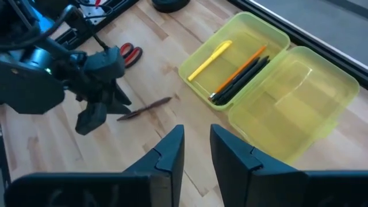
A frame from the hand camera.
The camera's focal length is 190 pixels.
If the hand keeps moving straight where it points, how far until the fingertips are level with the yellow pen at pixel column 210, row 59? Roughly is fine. Roughly 35 cm ahead of the tips.
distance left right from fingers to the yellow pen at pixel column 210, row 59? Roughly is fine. Just about 5 cm right.
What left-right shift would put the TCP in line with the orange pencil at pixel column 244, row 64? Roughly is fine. Estimate: 13 cm right.
